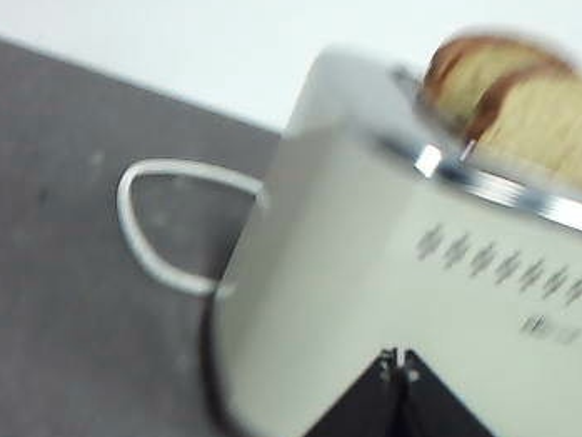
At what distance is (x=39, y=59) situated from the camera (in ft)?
2.417

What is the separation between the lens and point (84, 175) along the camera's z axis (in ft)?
1.899

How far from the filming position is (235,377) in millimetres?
379

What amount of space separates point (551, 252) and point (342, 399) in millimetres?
243

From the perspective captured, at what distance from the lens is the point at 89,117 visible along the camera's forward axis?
0.670 meters

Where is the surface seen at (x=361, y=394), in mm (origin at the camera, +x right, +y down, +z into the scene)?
(10, 26, 111)

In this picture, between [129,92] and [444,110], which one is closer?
[444,110]

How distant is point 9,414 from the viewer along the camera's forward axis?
356 millimetres

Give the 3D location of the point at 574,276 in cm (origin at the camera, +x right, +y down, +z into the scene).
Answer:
(12.9, 2.7, 33.4)

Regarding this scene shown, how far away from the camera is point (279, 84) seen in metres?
0.810

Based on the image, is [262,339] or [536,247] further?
[262,339]

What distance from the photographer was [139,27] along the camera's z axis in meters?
0.763

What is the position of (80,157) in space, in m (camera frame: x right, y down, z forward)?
(-0.156, -0.046, 0.601)

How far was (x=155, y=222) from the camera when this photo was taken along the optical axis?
0.558 m

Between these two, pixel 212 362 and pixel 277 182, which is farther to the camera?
pixel 212 362

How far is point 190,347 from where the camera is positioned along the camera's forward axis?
444 millimetres

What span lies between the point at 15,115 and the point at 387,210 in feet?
1.308

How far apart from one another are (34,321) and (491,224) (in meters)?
0.244

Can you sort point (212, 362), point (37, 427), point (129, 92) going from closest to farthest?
1. point (37, 427)
2. point (212, 362)
3. point (129, 92)

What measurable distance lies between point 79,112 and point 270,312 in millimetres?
375

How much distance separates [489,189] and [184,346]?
8.36 inches

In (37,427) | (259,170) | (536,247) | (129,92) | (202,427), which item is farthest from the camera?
(129,92)

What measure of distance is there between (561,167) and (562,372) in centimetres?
10.5
